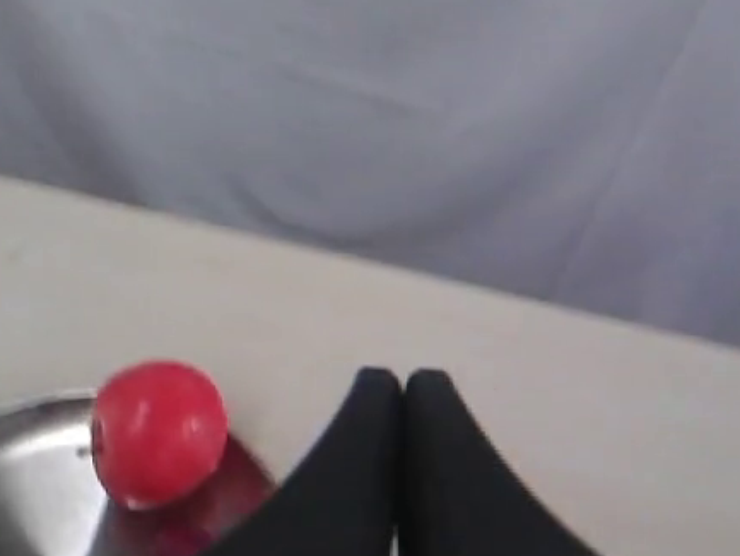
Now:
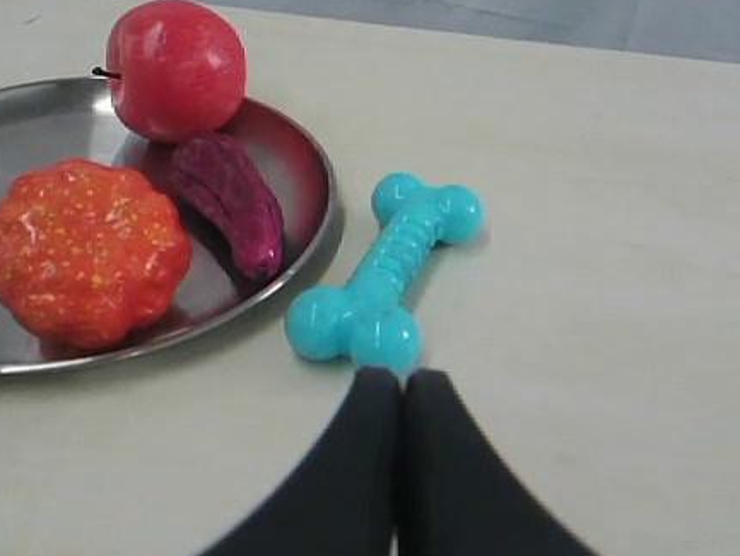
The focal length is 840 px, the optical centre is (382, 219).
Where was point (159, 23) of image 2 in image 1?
[143, 402]
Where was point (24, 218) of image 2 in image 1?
out of view
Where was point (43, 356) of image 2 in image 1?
out of view
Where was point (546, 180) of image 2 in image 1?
hidden
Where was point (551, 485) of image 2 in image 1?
out of view
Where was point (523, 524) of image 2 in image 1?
on the gripper
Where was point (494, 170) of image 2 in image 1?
hidden
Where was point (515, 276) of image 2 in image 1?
out of view
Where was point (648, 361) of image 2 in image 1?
out of view
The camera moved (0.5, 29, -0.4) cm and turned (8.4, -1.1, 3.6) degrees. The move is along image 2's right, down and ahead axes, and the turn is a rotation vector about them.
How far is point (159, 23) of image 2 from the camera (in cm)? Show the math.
Match in image 1: (143, 402)
Lens distortion: small
With the camera's turn undone = (143, 402) rotated by (-8.4, 1.1, -3.6) degrees = (166, 550)
Disparity in y = 550 - 23 = 527 px
Pixels from centre = 550 - 219 = 331 px
Depth = (focal length * move down - pixels from centre * move ahead) / disparity = (840 * 29 - 331 * (-0.4)) / 527 = (24360 - (-132.4)) / 527 = 24492.4 / 527 = 46.5 cm
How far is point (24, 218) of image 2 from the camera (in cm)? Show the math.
Match in image 1: out of view, so can't triangulate
Depth ≈ 33.9 cm
